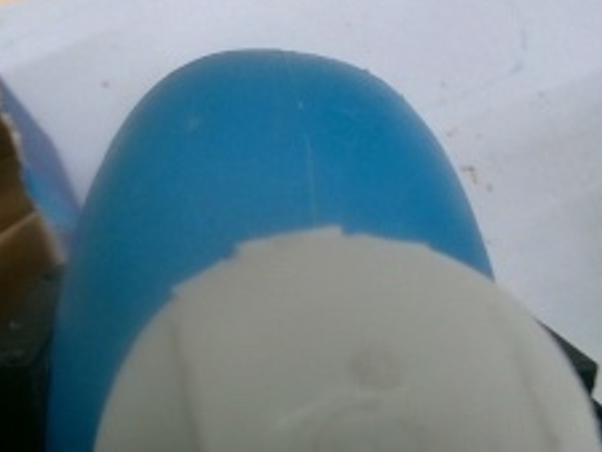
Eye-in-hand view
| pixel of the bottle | (271, 209) |
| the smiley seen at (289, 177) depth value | Smiley not found. |
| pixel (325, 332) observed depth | 66 millimeters. |
